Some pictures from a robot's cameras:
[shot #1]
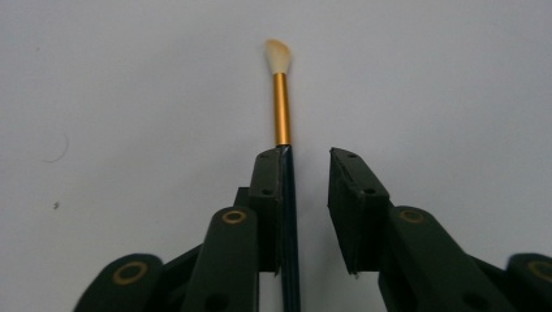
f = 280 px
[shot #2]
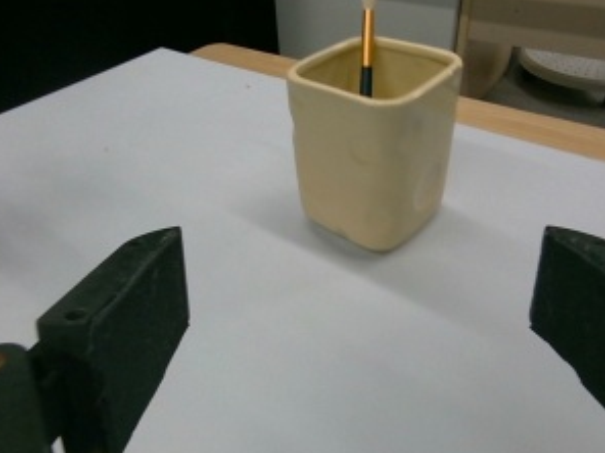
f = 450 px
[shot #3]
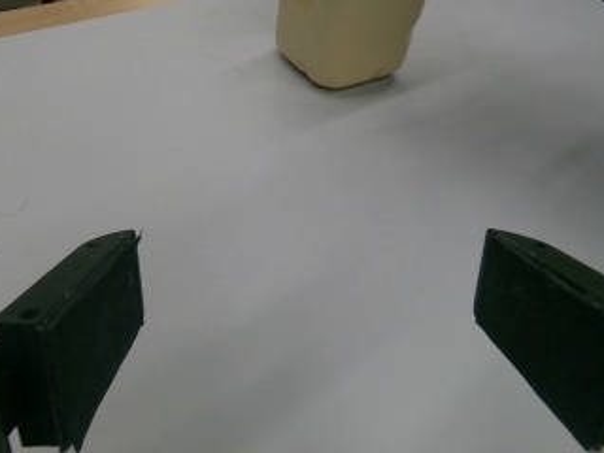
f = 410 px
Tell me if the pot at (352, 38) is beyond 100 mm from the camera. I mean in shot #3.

Yes.

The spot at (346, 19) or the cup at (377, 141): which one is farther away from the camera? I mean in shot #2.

Farther: the spot at (346, 19)

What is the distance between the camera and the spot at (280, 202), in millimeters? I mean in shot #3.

About 225 mm from the camera.

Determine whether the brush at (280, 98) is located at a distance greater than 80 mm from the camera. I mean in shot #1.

Yes.

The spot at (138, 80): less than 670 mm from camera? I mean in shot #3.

Yes.

